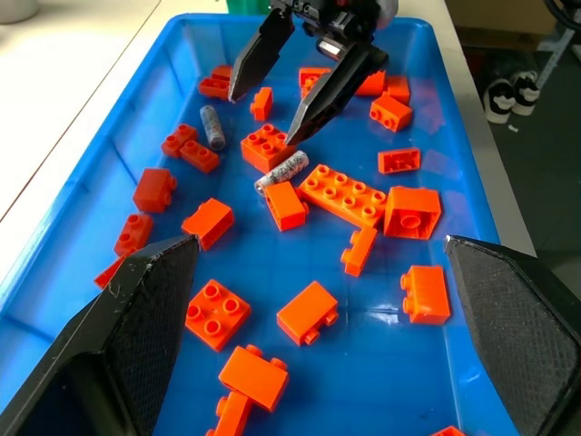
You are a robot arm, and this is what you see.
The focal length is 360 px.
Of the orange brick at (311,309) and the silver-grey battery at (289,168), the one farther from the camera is the silver-grey battery.
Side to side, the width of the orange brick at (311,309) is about 0.02 m.
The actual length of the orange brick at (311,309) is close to 0.03 m.
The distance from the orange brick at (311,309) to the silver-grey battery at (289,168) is 0.11 m.
